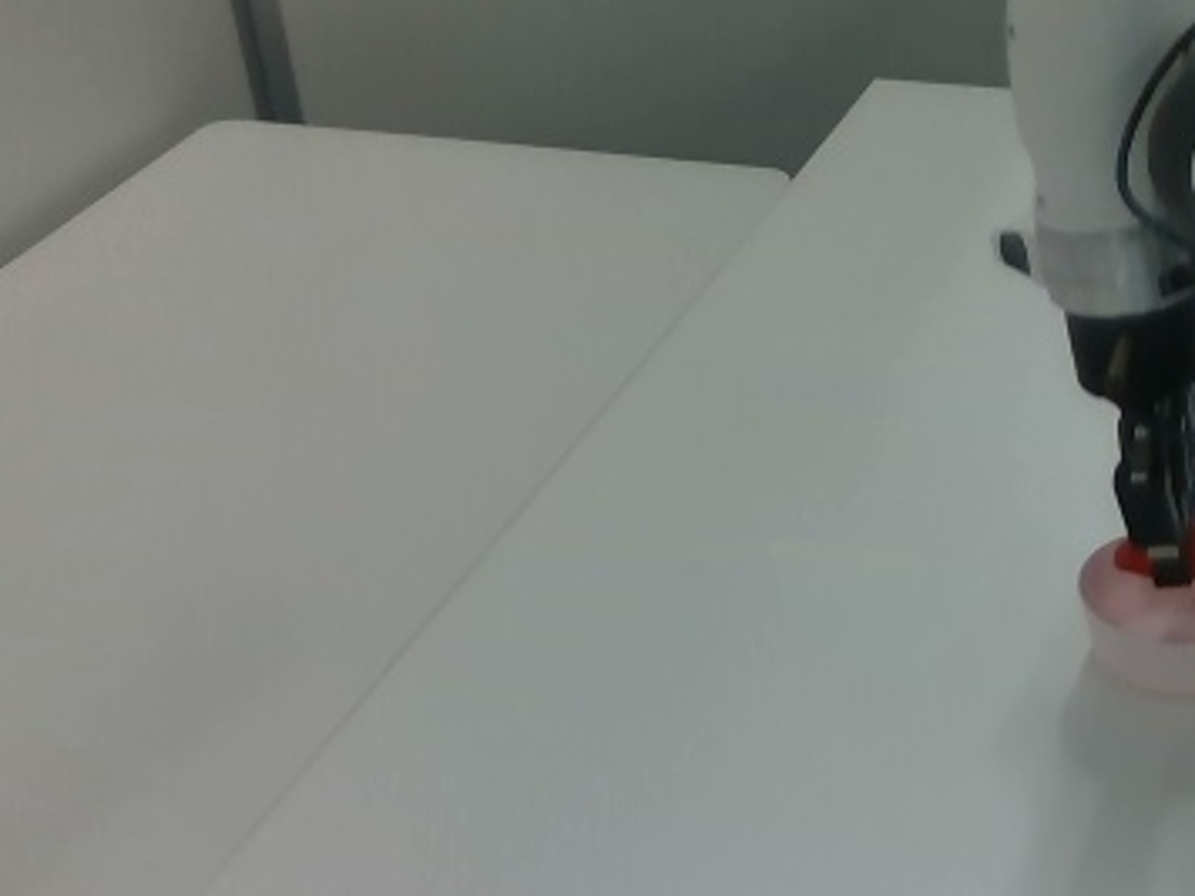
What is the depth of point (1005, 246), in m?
1.104
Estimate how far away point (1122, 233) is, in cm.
100.6
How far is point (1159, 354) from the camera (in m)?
1.049
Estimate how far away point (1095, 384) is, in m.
1.074
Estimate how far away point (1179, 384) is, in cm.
106.0
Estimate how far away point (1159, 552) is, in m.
1.123
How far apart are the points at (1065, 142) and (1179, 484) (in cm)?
20.8
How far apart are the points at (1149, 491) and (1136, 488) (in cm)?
0.7
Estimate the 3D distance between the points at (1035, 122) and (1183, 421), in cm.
18.8
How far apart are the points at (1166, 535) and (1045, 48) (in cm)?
26.8
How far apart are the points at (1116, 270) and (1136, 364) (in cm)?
5.7
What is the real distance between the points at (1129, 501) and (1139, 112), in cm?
20.4
